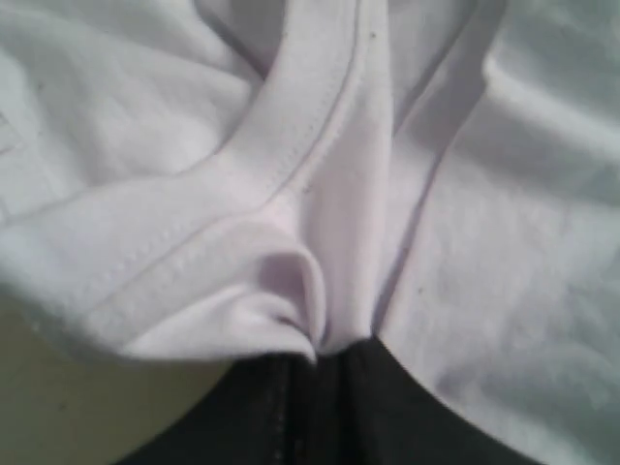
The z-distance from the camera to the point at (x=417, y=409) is 72 millimeters.
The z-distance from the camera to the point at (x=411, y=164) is 147 millimeters.
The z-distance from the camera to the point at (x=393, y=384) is 80 millimeters.
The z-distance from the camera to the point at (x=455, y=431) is 66 millimeters.
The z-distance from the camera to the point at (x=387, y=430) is 65 millimeters.
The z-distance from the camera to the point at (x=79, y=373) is 152 millimeters.
